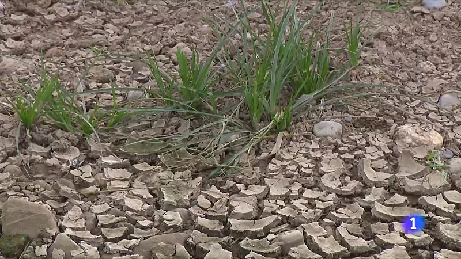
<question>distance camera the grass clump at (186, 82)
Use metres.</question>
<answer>Its depth is about 1.80 m.</answer>
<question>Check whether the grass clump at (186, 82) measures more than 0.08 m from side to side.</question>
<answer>Yep</answer>
